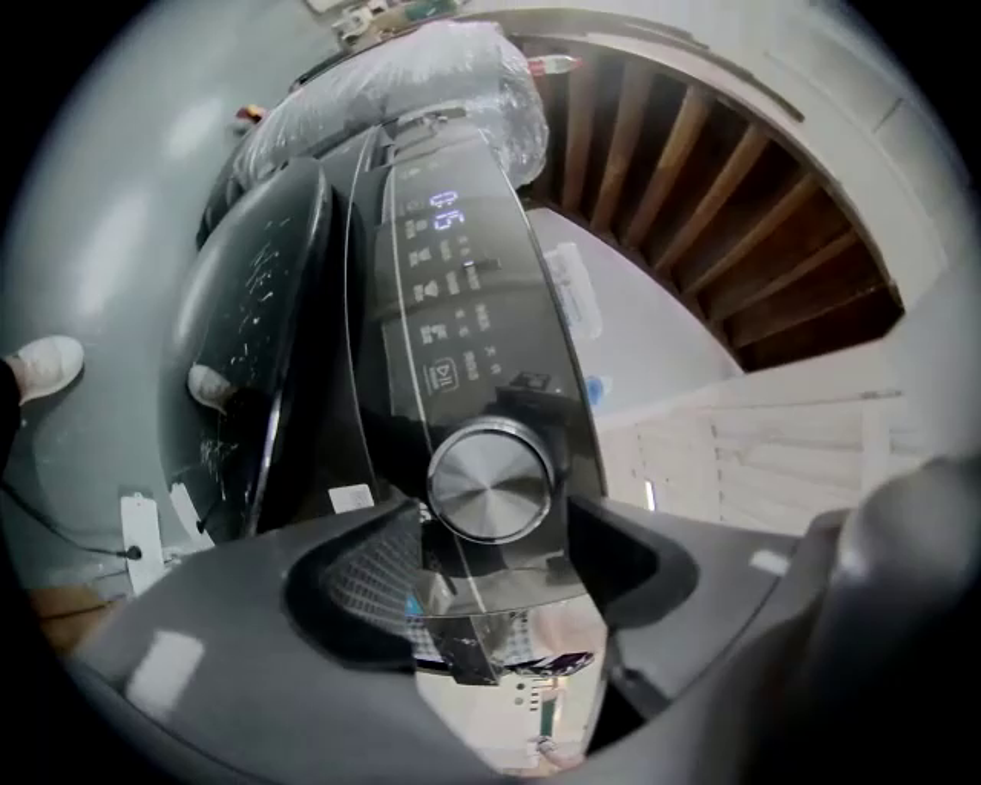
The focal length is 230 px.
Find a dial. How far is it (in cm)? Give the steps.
Location: (491, 480)
Edges: (428, 480), (555, 480)
Span in pixels = 555 - 428 = 127 px
Real span ≈ 6.4 cm
Depth = focal length × real span / span in pixels = 230 × 6.4 / 127 = 11.6 cm
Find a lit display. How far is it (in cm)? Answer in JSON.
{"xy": [445, 210], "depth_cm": 14.0}
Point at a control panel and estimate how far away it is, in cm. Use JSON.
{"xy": [462, 330], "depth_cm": 13.1}
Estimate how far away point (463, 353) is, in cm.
13.0
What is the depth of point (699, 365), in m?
1.395
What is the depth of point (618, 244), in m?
1.416
